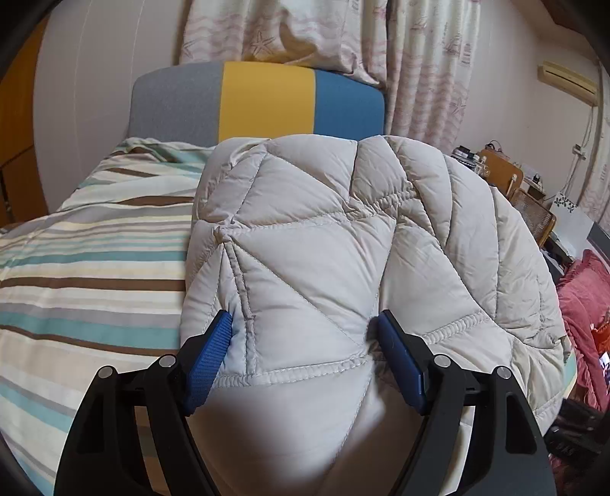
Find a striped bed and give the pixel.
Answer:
(95, 267)

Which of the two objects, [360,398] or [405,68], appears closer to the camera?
[360,398]

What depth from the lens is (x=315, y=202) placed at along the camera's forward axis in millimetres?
145

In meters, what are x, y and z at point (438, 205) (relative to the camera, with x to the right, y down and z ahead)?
(0.092, -0.034, 0.142)

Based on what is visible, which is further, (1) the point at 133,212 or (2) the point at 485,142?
(2) the point at 485,142

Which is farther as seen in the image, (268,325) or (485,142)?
(485,142)

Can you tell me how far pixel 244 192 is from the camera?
0.15 m

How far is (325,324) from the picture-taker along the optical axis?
0.11 metres

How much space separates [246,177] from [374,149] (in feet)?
0.32

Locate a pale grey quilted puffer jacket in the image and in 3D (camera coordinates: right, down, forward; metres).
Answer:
(323, 236), at (0.011, -0.011, 0.135)

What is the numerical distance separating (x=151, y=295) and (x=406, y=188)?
0.27m

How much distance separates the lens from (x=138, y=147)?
0.62m

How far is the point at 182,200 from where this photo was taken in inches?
15.68

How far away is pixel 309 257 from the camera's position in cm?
12.6

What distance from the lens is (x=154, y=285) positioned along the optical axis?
234 millimetres

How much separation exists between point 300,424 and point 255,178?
14.9 cm

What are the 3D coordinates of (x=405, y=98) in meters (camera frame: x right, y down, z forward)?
(0.517, -0.810, 0.938)

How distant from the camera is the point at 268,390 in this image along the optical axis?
0.304 ft
